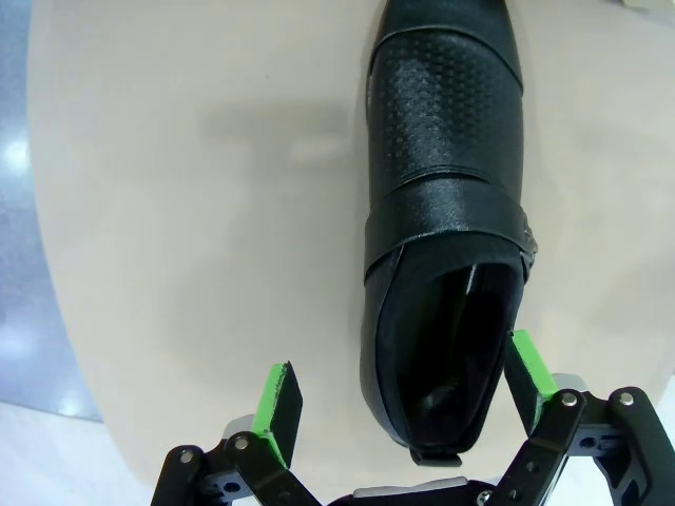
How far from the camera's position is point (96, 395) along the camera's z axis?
26.1 centimetres

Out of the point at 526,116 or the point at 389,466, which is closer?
the point at 526,116

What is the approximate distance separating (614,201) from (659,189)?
60mm

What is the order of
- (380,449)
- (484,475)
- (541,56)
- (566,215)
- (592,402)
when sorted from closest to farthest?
1. (592,402)
2. (541,56)
3. (566,215)
4. (380,449)
5. (484,475)

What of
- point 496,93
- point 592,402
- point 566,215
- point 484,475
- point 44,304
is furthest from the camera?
point 44,304

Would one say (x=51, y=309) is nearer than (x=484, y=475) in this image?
No

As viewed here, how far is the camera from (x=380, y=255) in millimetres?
156

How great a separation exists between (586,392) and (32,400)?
7.145 ft

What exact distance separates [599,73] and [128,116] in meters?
0.309

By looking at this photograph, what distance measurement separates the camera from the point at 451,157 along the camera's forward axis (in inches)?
5.62

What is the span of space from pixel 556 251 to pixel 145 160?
0.279m

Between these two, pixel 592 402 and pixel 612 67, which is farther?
pixel 612 67

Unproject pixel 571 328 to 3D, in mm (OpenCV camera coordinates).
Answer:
(189, 56, 269)

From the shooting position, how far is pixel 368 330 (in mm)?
170

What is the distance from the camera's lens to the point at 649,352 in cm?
29.5

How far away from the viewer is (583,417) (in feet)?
0.275

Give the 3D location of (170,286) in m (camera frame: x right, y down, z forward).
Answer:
(-0.109, 0.017, 0.231)

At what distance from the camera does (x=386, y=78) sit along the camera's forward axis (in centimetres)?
15.9

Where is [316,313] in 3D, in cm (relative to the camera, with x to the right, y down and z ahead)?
(-1.4, 3.5, 24.5)

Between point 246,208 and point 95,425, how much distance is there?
180.0 centimetres

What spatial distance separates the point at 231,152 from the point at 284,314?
107 millimetres

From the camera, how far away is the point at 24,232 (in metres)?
1.088

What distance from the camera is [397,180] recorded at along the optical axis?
0.151 metres
